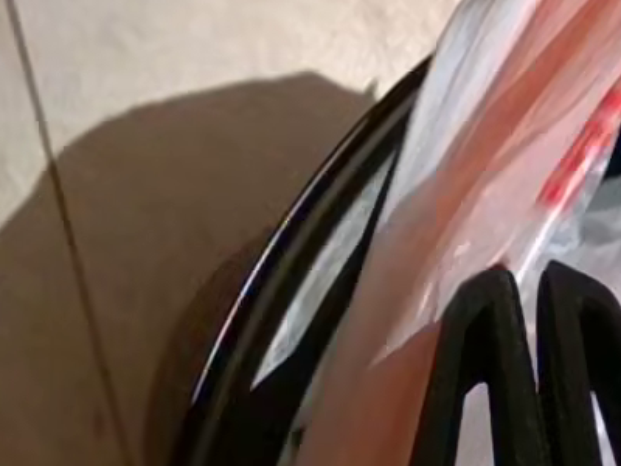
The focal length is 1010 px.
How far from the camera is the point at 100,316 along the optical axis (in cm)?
40.4

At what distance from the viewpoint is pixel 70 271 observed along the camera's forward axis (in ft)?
1.325

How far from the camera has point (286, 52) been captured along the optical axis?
43.1 centimetres

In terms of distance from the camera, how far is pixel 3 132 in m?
0.403

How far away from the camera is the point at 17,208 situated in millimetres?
402

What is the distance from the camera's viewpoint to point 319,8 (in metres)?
0.436

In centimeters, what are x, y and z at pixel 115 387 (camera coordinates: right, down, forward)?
(-7.5, 6.1, 40.3)

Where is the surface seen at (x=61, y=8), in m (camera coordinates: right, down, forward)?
(-0.093, -0.084, 0.412)

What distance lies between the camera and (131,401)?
0.404 m

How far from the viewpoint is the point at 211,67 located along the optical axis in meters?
0.423

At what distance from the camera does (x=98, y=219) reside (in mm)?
408
